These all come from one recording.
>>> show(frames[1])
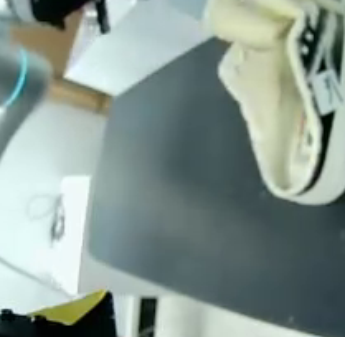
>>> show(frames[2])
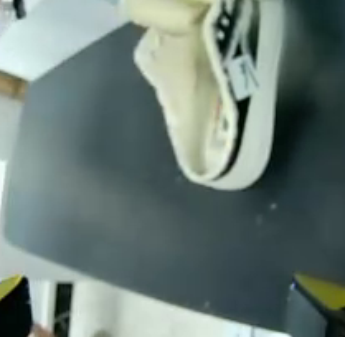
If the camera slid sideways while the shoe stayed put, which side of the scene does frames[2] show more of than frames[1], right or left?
Right
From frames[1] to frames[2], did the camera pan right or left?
Right
